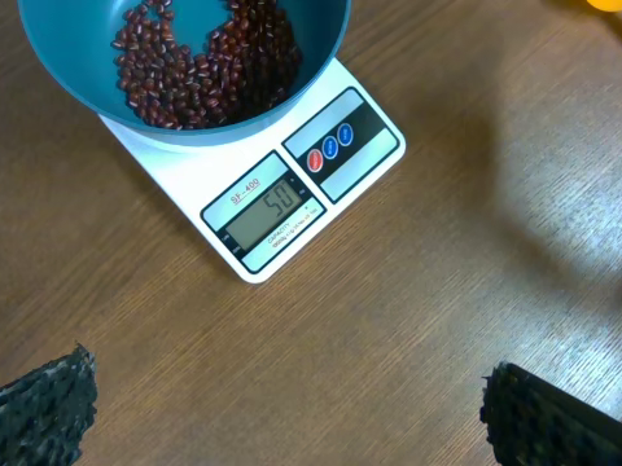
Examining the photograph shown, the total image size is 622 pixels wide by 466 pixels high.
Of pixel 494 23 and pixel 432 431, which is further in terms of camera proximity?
pixel 494 23

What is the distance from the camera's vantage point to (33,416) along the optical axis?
0.234 feet

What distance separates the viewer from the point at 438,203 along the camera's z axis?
1.045ft

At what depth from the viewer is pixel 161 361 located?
0.28m

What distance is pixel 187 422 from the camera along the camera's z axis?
10.89 inches

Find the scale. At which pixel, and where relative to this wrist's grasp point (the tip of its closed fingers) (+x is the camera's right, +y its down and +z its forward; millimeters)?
[381,123], offset (54, -112, 208)

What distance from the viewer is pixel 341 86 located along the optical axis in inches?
11.82

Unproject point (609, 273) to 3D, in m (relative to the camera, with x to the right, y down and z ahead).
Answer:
(0.227, 0.031, 0.324)

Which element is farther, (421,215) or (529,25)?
(529,25)

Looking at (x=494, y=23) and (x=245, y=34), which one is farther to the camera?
(x=494, y=23)

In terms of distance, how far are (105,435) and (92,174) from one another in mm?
179

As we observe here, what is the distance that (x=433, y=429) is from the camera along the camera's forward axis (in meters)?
0.29

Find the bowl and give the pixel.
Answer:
[64, 47]

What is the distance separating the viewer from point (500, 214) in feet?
1.06

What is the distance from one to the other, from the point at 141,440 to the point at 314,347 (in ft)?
0.42

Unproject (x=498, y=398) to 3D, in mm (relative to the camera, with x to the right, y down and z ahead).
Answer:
(43, 38, 97)

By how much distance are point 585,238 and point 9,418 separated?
0.37 m

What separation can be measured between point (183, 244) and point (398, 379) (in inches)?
7.03

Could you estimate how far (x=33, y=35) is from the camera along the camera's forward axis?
0.658ft
